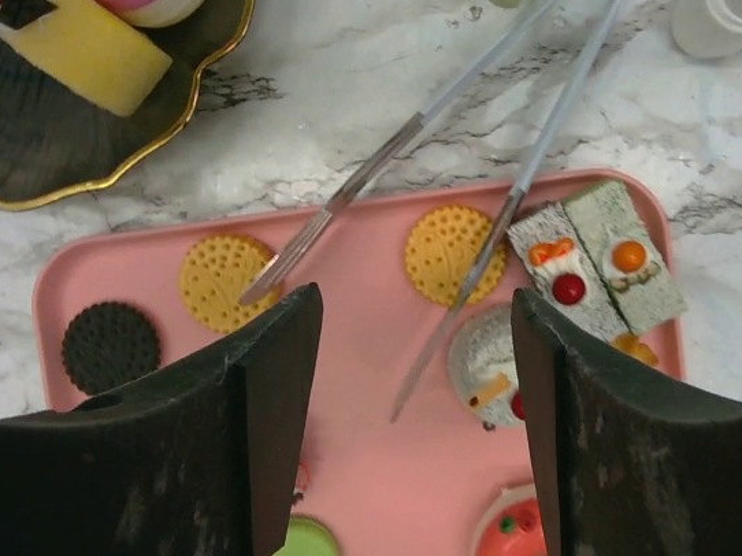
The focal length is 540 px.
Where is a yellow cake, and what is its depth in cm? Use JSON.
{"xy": [80, 43], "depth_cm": 21.1}
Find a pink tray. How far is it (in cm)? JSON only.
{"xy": [408, 486], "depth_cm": 26.6}
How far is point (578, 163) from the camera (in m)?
0.263
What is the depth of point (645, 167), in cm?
26.3
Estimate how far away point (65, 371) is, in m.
0.265
